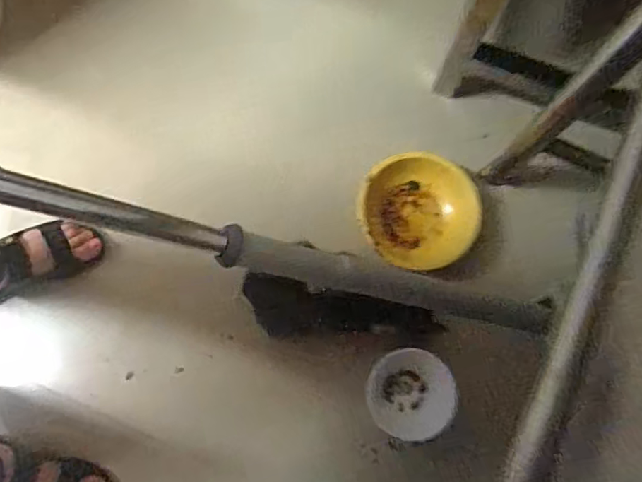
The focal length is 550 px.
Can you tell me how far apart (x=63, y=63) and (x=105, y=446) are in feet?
2.36

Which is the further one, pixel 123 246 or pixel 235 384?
pixel 123 246

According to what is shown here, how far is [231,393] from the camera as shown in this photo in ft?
2.92

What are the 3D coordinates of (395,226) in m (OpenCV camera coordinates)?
(0.128, -0.025, 0.945)

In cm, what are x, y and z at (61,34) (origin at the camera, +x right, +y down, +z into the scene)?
(-51.5, -41.1, 108.7)

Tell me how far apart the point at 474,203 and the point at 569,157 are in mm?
182

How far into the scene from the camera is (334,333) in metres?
0.87

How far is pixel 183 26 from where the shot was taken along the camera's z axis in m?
1.15

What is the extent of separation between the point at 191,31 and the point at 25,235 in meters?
0.55

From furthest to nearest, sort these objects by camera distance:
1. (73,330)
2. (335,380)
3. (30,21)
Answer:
1. (30,21)
2. (73,330)
3. (335,380)

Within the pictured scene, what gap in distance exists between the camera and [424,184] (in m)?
0.94

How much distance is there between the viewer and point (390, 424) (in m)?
0.85

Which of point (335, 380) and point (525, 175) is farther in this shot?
point (525, 175)

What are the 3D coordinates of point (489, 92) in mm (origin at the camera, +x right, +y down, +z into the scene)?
(297, -262, 964)

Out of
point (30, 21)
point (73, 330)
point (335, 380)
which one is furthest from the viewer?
point (30, 21)

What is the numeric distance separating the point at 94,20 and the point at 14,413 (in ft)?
2.51

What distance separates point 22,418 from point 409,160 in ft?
2.50

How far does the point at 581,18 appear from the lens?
3.219 ft

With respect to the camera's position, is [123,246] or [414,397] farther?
[123,246]

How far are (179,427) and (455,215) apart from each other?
574mm

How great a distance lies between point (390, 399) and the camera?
0.88 metres

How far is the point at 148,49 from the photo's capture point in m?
1.12

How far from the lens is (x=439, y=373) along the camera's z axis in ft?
2.85
